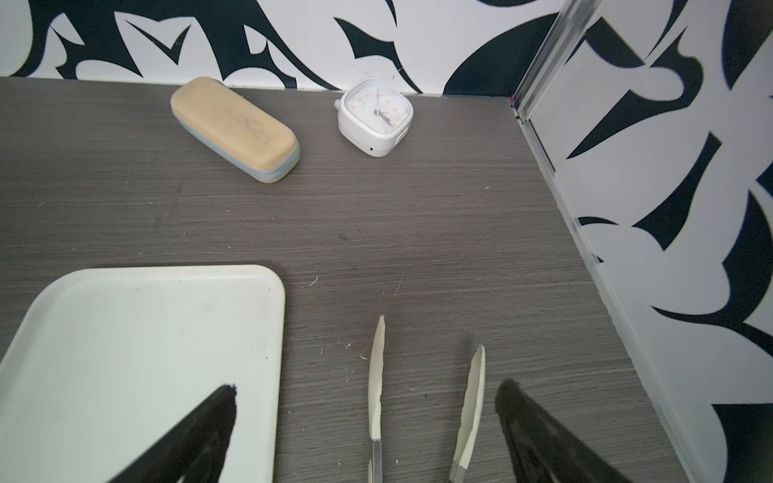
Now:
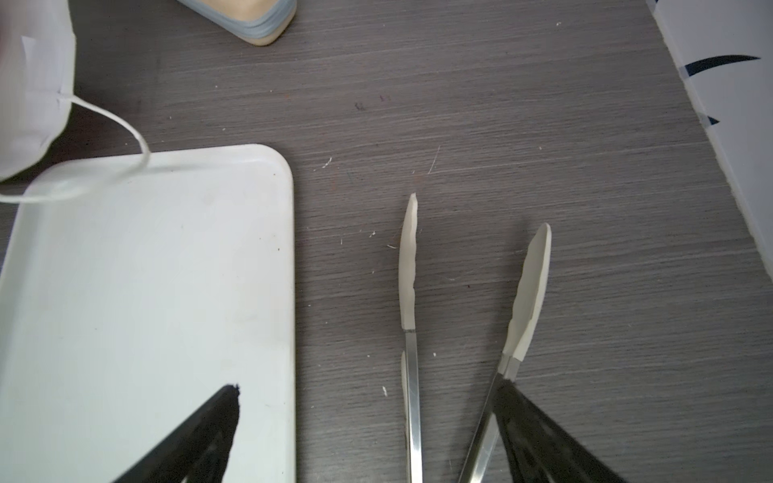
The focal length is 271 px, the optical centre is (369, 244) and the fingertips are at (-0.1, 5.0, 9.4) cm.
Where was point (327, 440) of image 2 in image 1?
out of view
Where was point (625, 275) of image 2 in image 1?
[545, 388]
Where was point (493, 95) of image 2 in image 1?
[443, 236]
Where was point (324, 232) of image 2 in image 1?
[307, 342]
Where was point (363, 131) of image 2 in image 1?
[345, 256]
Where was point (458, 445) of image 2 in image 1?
out of view
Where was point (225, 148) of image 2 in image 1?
[229, 266]
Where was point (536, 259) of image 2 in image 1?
[477, 372]
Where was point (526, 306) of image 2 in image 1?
[470, 415]
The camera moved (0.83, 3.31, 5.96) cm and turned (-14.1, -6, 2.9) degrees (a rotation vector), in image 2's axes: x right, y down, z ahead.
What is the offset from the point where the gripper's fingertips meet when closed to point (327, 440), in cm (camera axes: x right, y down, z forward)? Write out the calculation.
In image 1: out of view, so can't triangulate
Depth by eye ≈ 18.2 cm
Right of the camera ≈ -2.8 cm
Down from the camera ≈ 12.3 cm
From the fingertips = (right, down, depth) - fingertips = (-2.8, 12.3, 18.2) - (-0.1, 5.0, 9.4) = (-2.7, 7.3, 8.8) cm
Between the fingers? no
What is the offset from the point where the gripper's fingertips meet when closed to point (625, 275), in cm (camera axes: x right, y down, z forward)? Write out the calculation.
In image 1: (545, 388)
Lens distortion: small
Corrected for the turn = (545, 388) rotated by (14.1, 6, -2.9) degrees = (575, 309)
Parallax in x = 575 - 625 = -50 px
Pixels from centre = 575 - 369 = 206 px
Depth = (focal length · move right - pixels from centre · move ahead) / parallax = (271 · 0.83 - 206 · 5.96) / (-50) = (224.93 - 1227.76) / (-50) = -1002.83 / (-50) = 20.1 cm
Right of the camera ≈ 19.1 cm
Down from the camera ≈ 2.1 cm
From the fingertips = (right, down, depth) - fingertips = (19.1, 2.1, 20.1) - (-0.1, 5.0, 9.4) = (19.2, -2.9, 10.7) cm
Between the fingers? no
